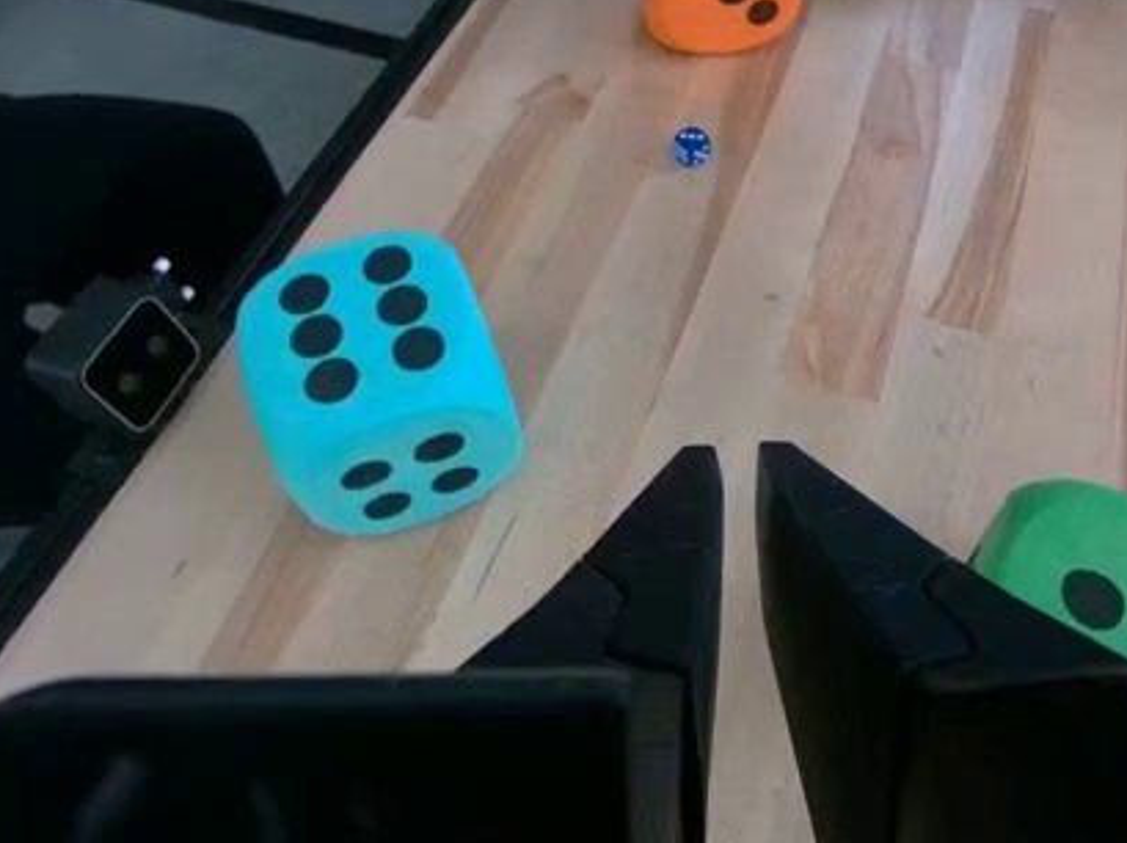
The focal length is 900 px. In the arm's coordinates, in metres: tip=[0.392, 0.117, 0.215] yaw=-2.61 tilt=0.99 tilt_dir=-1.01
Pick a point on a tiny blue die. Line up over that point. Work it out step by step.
Tiny blue die: at (690, 150)
Where the gripper would land: (738, 800)
Gap right in the image: about -0.012 m
Gap up in the image: about 0.284 m
Image right, in the arm's axes = (cos(yaw), sin(yaw)) = (cos(-2.61), sin(-2.61)) = (-0.862, -0.507)
Image up, in the arm's axes = (-sin(yaw), cos(yaw)) = (0.507, -0.862)
Move = gap right * image right + gap up * image up = -0.012 * (-0.862, -0.507) + 0.284 * (0.507, -0.862) = (0.154, -0.239) m
New position = tip + move = (0.392, 0.117) + (0.154, -0.239) = (0.546, -0.122) m
Length of the move = sqrt(0.154^2 + (-0.239)^2) = 0.284 m
Lined up before the move (within 0.02 m)? 0.284 >= 0.02, so no
